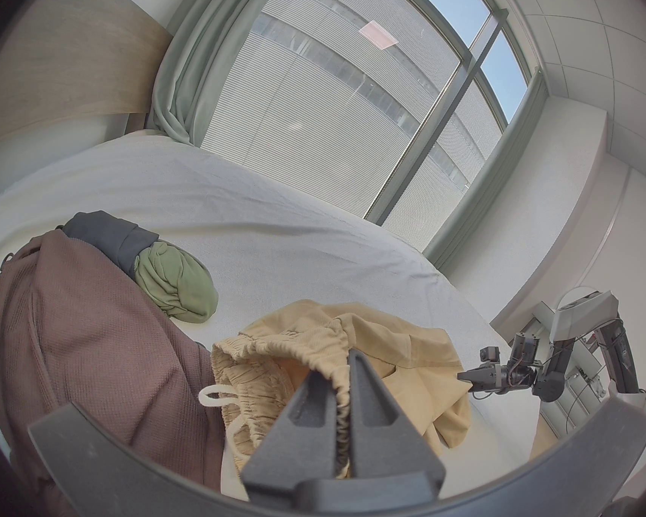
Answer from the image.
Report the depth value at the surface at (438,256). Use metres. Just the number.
1.784
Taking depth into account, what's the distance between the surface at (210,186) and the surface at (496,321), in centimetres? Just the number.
250.0
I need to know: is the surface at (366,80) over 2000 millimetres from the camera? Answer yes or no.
no
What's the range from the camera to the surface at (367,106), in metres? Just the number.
1.051
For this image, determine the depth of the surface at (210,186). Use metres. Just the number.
0.551
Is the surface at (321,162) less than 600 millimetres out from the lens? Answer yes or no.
no
